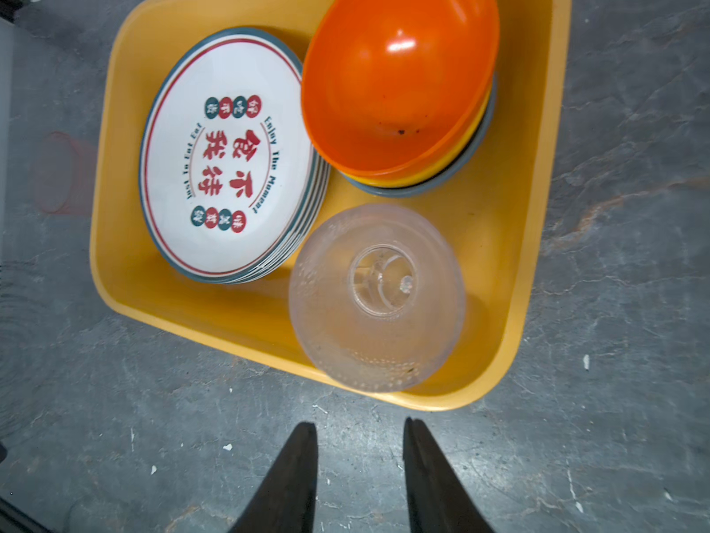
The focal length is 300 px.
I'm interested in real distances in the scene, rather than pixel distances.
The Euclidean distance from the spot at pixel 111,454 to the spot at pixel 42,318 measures 21.8 centimetres.
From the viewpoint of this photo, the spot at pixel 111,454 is 37.1 centimetres away.
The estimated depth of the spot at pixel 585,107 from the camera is 19.7 centimetres.
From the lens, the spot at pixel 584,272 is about 19.7 centimetres away.
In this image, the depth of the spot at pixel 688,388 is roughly 17.7 centimetres.
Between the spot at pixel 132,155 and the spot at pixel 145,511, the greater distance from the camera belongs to the spot at pixel 145,511.
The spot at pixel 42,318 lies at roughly 43.2 centimetres from the camera.
